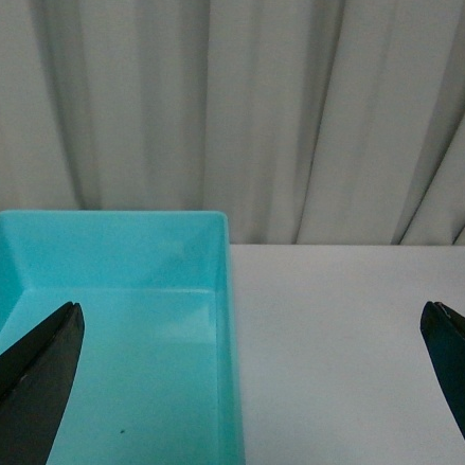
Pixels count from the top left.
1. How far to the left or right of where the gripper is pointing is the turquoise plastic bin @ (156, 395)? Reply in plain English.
0.055 m left, more or less.
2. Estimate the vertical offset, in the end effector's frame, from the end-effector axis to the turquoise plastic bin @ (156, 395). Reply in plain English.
Go 0.255 m down.
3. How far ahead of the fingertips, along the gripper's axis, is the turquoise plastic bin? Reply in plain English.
0.167 m ahead.
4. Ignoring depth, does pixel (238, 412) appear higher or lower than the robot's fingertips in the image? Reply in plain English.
In the image, pixel (238, 412) appears lower than the robot's fingertips.
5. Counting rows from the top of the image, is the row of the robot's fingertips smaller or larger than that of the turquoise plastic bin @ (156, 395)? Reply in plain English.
The row number is smaller for the robot's fingertips.
